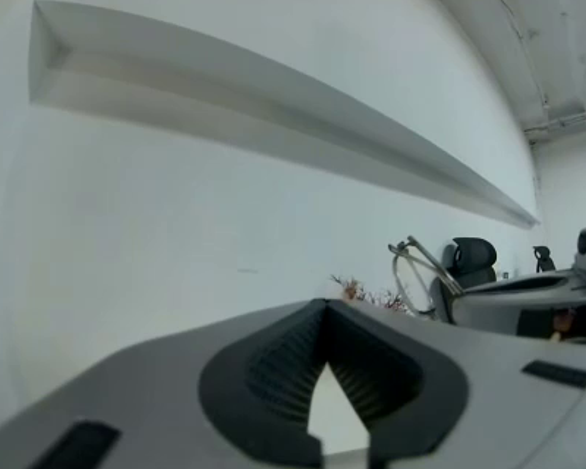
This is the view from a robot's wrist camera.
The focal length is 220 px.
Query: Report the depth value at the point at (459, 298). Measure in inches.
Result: About 6.0 in.
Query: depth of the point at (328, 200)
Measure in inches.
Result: It's about 24.3 in away.
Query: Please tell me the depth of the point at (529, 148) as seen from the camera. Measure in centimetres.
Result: Somewhere near 249.1 cm.
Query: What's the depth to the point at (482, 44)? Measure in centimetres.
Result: It's 118.6 cm away.
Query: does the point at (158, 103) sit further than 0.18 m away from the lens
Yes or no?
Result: yes
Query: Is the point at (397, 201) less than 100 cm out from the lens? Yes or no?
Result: yes
